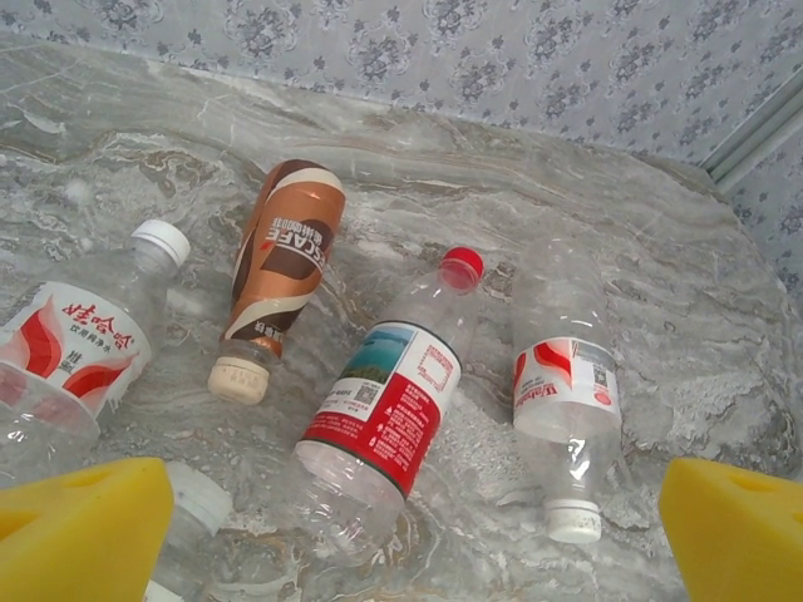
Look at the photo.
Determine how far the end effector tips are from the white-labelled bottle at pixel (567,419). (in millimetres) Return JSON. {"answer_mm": 238}
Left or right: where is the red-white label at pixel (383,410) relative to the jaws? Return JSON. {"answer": "left"}
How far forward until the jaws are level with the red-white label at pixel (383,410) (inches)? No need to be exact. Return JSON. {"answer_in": 6}
